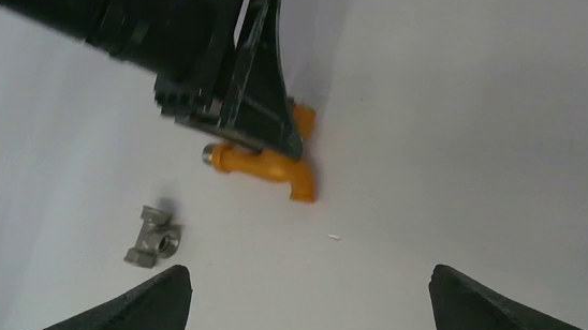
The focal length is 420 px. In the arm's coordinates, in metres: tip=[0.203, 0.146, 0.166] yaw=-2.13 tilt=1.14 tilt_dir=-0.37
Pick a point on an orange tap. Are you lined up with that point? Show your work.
Orange tap: at (272, 166)
Where the gripper would land if lowered straight down: (399, 291)
Error right in the picture ≈ -0.089 m
Error up in the picture ≈ 0.097 m
Picture right, in the arm's axes = (cos(yaw), sin(yaw)) = (cos(-2.13), sin(-2.13)) = (-0.531, -0.848)
Picture up, in the arm's axes = (-sin(yaw), cos(yaw)) = (0.848, -0.531)
Move = error right × picture right + error up × picture up = -0.089 × (-0.531, -0.848) + 0.097 × (0.848, -0.531) = (0.130, 0.024) m
New position = tip + move = (0.203, 0.146) + (0.130, 0.024) = (0.333, 0.170) m
Distance to move = √(0.130² + 0.024²) = 0.132 m
Lined up (within 0.02 m)? 0.132 ≥ 0.02, so no
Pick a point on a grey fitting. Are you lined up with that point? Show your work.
Grey fitting: at (159, 236)
Where the gripper would land if lowered straight down: (399, 291)
Error right in the picture ≈ -0.201 m
Error up in the picture ≈ 0.051 m
Picture right, in the arm's axes = (cos(yaw), sin(yaw)) = (cos(-2.13), sin(-2.13)) = (-0.531, -0.848)
Picture up, in the arm's axes = (-sin(yaw), cos(yaw)) = (0.848, -0.531)
Move = error right × picture right + error up × picture up = -0.201 × (-0.531, -0.848) + 0.051 × (0.848, -0.531) = (0.150, 0.143) m
New position = tip + move = (0.203, 0.146) + (0.150, 0.143) = (0.353, 0.289) m
Distance to move = √(0.150² + 0.143²) = 0.207 m
Lined up (within 0.02 m)? 0.207 ≥ 0.02, so no
